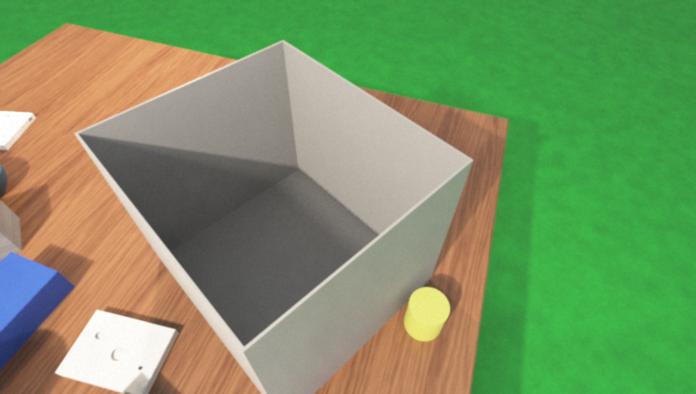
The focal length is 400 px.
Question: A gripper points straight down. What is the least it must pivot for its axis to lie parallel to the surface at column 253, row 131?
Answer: ~0 degrees.

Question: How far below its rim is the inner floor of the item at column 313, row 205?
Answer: ~187 mm.

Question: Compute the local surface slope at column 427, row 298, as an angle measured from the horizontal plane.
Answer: ~0 degrees.

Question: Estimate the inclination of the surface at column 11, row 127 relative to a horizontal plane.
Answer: ~0 degrees.

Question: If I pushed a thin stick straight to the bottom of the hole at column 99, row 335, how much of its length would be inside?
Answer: ~3 mm.

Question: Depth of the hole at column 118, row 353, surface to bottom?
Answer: ~3 mm.

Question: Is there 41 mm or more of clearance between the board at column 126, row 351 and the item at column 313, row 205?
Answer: No.

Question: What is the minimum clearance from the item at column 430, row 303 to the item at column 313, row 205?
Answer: ~6 mm.

